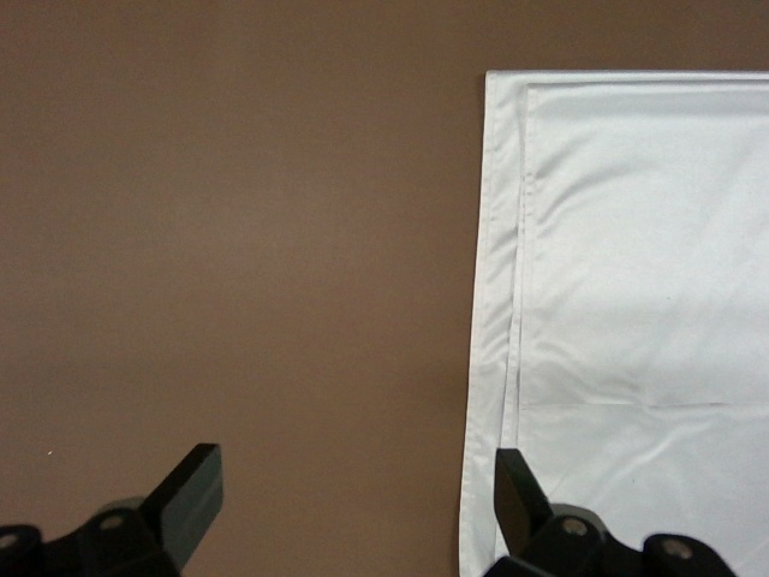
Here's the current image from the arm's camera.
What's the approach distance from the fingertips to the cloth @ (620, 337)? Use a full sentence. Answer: The gripper's remaining advance to be level with the cloth is 35.8 cm.
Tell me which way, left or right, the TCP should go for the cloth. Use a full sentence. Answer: With the gripper as reference, the cloth sits to the right.
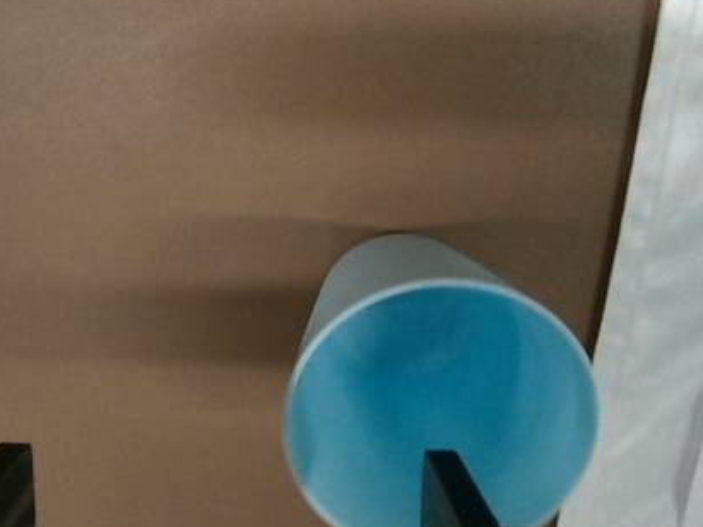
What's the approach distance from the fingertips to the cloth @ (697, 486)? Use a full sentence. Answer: The gripper's remaining advance to be level with the cloth is 8.3 cm.
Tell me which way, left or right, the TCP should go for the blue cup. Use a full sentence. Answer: With the gripper as reference, the blue cup sits to the right.
